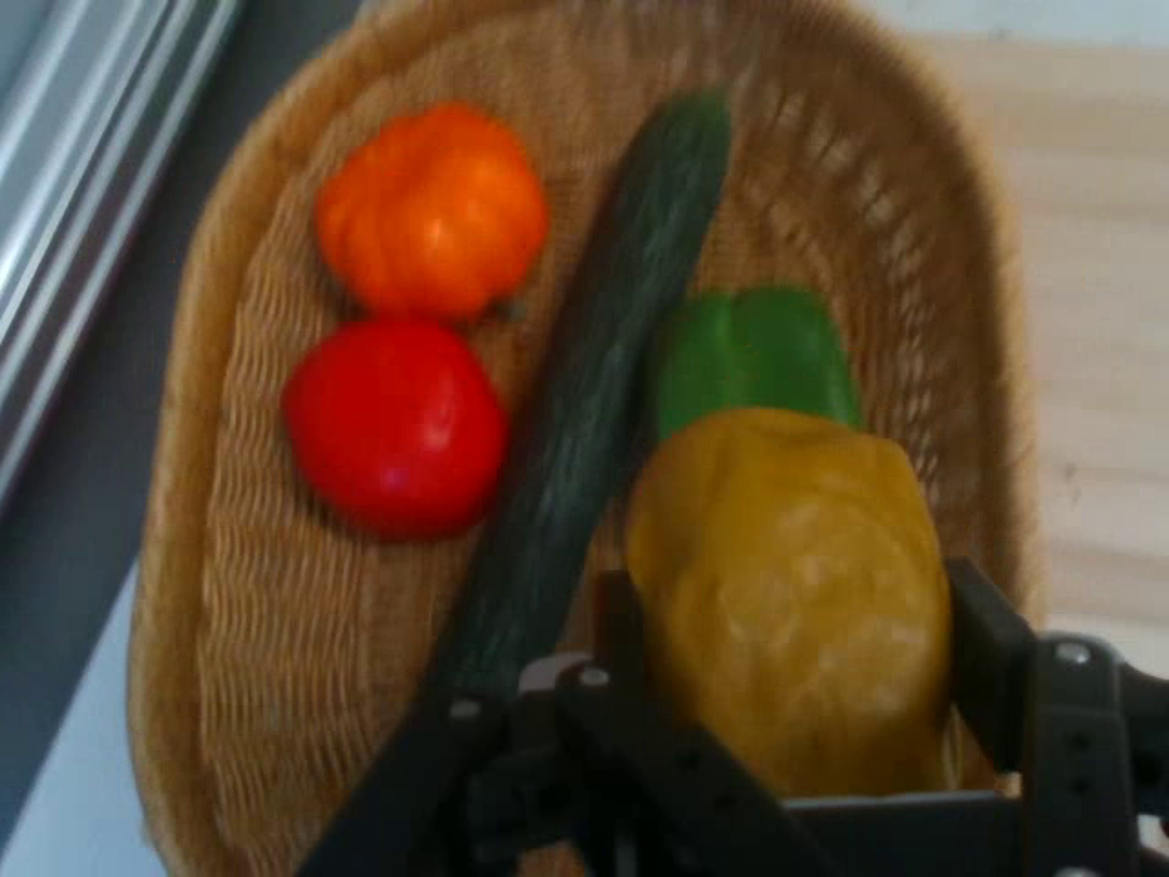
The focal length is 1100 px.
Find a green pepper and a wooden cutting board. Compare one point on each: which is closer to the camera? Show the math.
Green pepper: pixel (757, 348), depth ~ 32.9 cm
Wooden cutting board: pixel (1073, 117), depth ~ 40.3 cm
Comparison: 32.9 < 40.3
Closer to the camera: green pepper
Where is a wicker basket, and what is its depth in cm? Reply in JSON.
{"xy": [282, 625], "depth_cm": 37.2}
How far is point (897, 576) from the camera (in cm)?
15.9
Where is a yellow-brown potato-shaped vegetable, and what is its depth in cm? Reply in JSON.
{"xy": [786, 561], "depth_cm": 15.8}
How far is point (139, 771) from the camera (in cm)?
32.2
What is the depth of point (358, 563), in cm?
38.8
